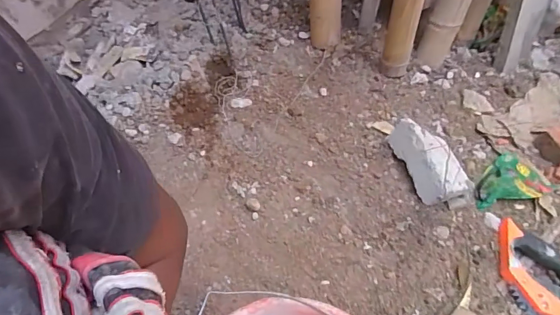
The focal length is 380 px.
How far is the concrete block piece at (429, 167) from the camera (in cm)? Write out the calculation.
Endpoints: (401, 119), (450, 201)
True span ~ 16.8 cm
Span in pixels = sqrt((450 - 401)**2 + (201 - 119)**2) = 96 px
Distance = focal length * true span / span in pixels = 380 * 16.8 / 96 = 66.5 cm
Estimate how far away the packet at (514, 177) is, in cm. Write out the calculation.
Endpoints: (475, 190), (552, 190)
True span ~ 13.3 cm
Span in pixels = 552 - 475 = 77 px
Distance = focal length * true span / span in pixels = 380 * 13.3 / 77 = 65.6 cm
